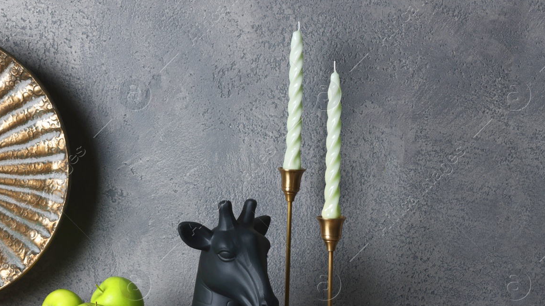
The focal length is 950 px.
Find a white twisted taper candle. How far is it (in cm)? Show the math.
Location: (333, 149)
Opposite edges: (331, 217), (334, 62)
Size in pixels = √((334 - 331)² + (217 - 62)²) = 155 px
Actual size ≈ 21.4 cm
Distance = focal length × actual size / size in pixels = 950 × 21.4 / 155 = 131.2 cm
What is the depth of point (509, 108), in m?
1.491
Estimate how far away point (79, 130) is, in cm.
148.5
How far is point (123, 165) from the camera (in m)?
1.488
